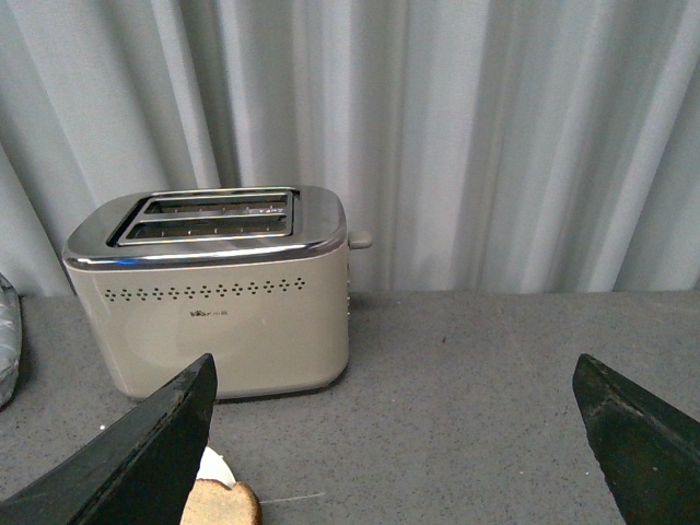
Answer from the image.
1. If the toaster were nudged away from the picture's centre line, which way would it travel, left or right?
Left.
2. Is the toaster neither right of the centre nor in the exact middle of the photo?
Yes.
